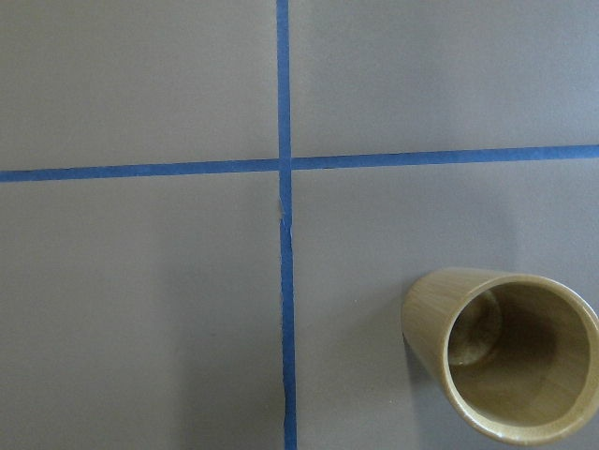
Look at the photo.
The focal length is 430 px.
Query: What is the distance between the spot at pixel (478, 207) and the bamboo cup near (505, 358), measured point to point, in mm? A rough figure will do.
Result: That's roughly 116 mm.
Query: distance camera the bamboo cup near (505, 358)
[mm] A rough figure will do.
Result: Somewhere near 307 mm.
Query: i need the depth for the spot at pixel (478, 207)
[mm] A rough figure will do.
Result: The camera is 347 mm from the spot at pixel (478, 207).
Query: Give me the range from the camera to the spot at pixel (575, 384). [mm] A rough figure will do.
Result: Estimated at 223 mm.
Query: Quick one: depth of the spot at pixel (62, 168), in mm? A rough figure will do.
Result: The depth is 376 mm.
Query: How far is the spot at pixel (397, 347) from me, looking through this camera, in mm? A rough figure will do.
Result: Estimated at 346 mm.
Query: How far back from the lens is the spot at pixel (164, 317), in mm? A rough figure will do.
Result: That's 362 mm.
